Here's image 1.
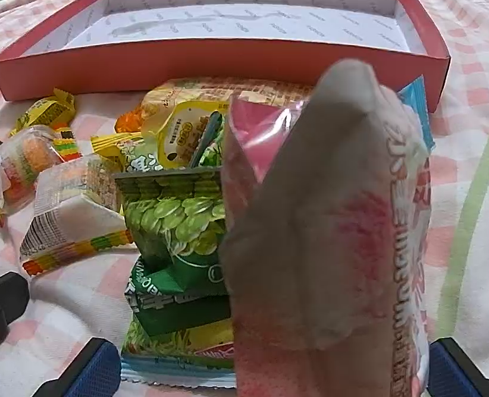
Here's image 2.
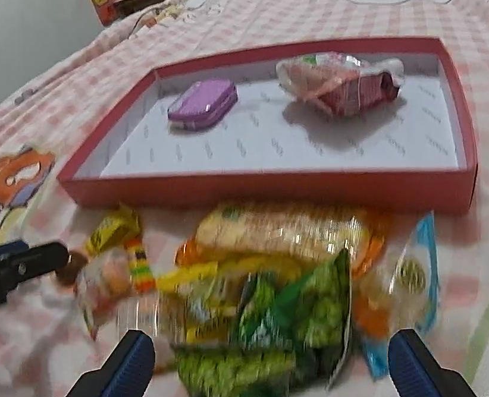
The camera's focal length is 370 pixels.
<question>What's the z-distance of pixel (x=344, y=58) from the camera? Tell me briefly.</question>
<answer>The depth is 25 centimetres.</answer>
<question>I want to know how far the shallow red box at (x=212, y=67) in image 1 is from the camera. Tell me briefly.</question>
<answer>18 centimetres.</answer>
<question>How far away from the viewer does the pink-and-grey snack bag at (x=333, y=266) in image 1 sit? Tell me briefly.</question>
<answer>Depth: 5 centimetres.</answer>
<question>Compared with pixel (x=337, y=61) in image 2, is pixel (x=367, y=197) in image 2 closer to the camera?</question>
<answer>yes</answer>
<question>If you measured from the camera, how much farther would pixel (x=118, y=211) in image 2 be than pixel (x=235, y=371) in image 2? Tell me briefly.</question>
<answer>13 centimetres farther.</answer>
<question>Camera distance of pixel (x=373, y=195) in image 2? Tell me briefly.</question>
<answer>Pixel (x=373, y=195) in image 2 sits about 18 centimetres away.</answer>
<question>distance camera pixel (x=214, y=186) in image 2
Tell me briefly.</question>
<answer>I'd say 20 centimetres.</answer>
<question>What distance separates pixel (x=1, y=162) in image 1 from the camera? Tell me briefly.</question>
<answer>Depth: 15 centimetres.</answer>
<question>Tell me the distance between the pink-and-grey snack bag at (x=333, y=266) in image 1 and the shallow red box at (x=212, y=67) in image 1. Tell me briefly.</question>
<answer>Estimated: 15 centimetres.</answer>
